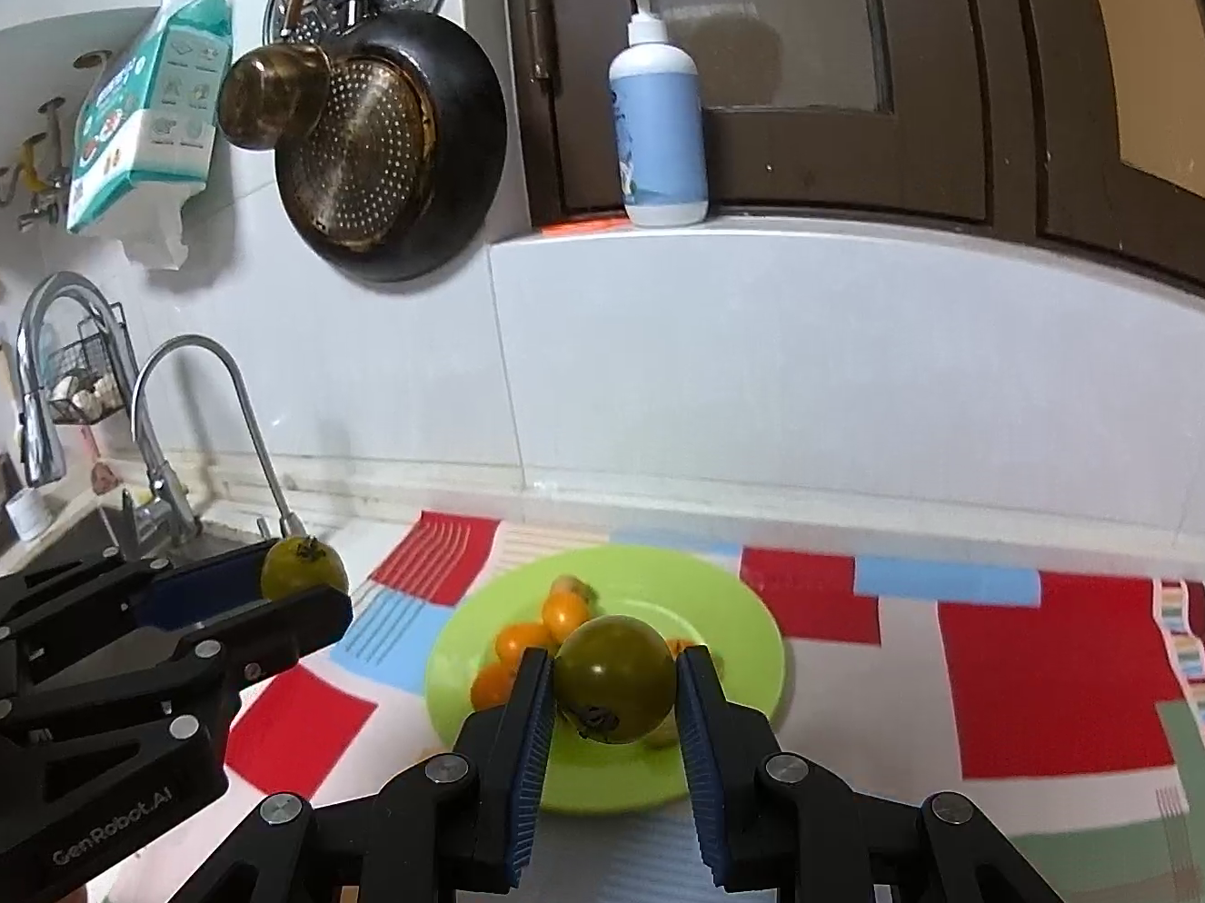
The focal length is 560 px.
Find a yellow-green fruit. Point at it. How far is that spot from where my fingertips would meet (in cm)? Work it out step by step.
Where the fingertips would meet: at (619, 666), depth ≈ 12.9 cm
Yellow-green fruit: at (613, 680), depth ≈ 10.7 cm
Forward = object depth - fingertip depth = 10.7 - 12.9 = -2.2 cm
Right of the fingertips ≈ -0.1 cm
Down from the fingertips ≈ -0.3 cm
Straight-line distance = sqrt(forward^2 + right^2 + down^2) = sqrt((-2.2)^2 + (-0.1)^2 + (-0.3)^2) = 2.2 cm
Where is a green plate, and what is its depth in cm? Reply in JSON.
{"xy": [679, 594], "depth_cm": 37.9}
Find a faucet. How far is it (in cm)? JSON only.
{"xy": [169, 516], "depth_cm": 54.1}
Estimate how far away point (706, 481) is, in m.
0.42
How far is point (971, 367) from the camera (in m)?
0.31
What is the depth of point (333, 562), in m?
0.15
